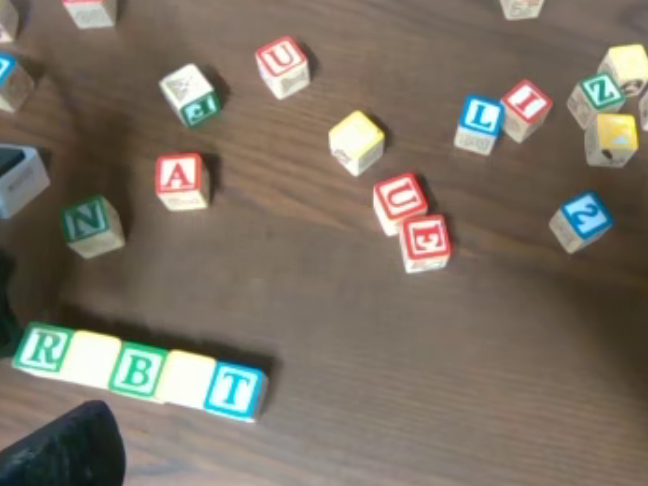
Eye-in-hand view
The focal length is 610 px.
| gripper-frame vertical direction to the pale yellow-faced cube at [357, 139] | down |
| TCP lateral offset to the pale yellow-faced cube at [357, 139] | left 43 mm |
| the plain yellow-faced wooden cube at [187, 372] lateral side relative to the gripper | left |
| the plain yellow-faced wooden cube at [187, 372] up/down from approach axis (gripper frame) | down 168 mm |
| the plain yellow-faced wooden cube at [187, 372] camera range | 373 mm |
